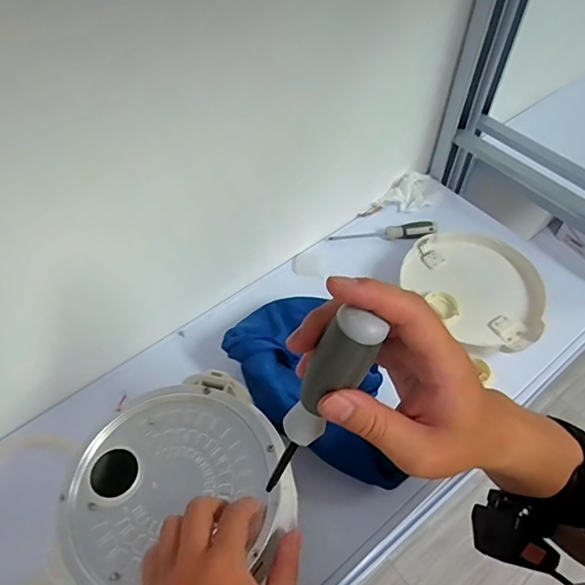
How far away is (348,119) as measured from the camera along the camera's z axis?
0.81 meters

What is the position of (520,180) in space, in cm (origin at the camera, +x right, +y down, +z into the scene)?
(39.5, -19.4, 81.7)

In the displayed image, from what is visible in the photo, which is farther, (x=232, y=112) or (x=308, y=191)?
(x=308, y=191)

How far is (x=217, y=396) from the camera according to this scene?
0.46m

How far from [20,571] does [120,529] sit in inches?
11.05

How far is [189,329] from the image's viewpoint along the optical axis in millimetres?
733

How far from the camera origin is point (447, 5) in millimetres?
704

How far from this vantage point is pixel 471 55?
768mm

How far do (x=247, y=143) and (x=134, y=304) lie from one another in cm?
30.8

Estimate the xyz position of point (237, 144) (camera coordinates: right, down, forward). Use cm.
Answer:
(-8.6, -22.9, 73.1)

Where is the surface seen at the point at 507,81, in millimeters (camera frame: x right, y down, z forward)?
(690, -678, 1514)

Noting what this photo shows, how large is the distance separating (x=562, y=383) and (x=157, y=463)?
1.75m

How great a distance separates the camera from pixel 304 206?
800 millimetres

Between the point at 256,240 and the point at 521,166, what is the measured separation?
1.564ft

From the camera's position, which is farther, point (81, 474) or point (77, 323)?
point (77, 323)

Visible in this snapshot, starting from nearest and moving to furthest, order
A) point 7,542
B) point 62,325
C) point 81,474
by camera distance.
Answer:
point 81,474
point 7,542
point 62,325

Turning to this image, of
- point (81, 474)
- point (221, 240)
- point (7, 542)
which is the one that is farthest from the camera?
point (221, 240)

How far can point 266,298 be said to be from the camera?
0.77m

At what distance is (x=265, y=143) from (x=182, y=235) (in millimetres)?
195

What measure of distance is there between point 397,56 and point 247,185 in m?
0.32

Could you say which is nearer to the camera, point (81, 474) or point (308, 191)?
point (81, 474)

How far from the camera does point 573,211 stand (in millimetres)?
761

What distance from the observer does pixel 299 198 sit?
0.79 metres
